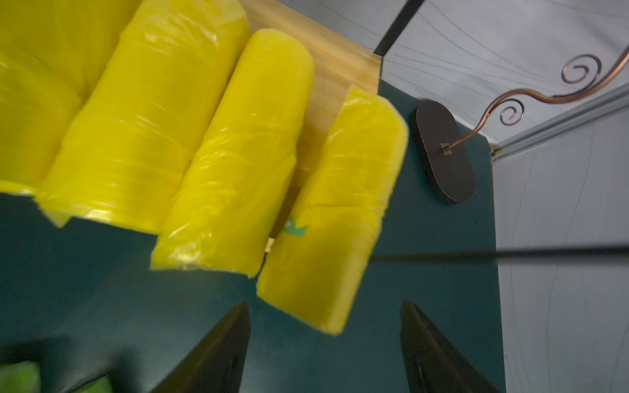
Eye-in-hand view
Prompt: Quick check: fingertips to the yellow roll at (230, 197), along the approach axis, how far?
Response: That'd be 3.9 centimeters.

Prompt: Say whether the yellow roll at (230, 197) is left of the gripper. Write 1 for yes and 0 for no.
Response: 1

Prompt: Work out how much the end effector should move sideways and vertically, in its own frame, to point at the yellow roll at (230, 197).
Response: Go 5.0 centimeters to the left and 3.5 centimeters up.

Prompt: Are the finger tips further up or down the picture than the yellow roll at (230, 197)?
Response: In the picture, the finger tips appear further down.

